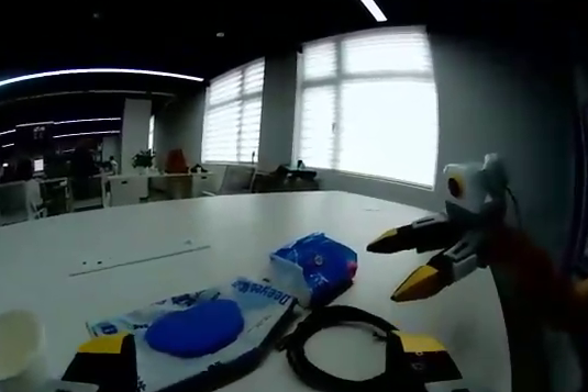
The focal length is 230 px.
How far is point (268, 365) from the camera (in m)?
0.196
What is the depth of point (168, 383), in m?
0.141
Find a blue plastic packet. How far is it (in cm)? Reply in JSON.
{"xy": [328, 262], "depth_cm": 33.6}
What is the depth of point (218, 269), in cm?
39.1
